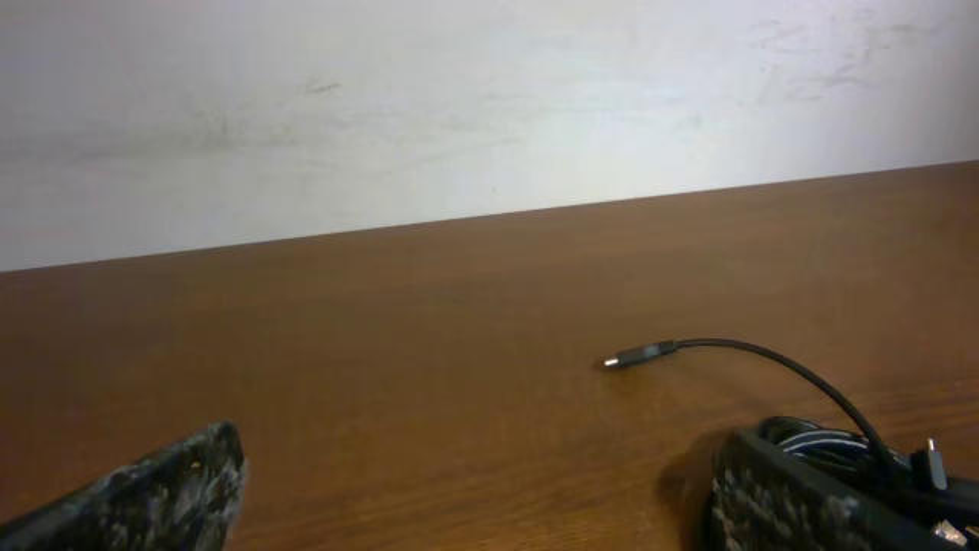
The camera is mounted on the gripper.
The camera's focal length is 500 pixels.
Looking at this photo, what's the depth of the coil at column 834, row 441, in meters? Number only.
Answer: 0.272
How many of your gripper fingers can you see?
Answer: I can see two of my gripper fingers.
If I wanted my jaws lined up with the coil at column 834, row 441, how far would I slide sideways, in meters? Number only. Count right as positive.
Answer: 0.191
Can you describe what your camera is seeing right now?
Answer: I see a brown wooden surface against a scuffed pale wall, with a bundled black cable at the lower right and my two dark, speckled gripper fingers at the bottom edge.
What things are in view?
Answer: A brown wooden surface, a pale wall, a black cable with metal-tipped connectors, and my gripper fingers.
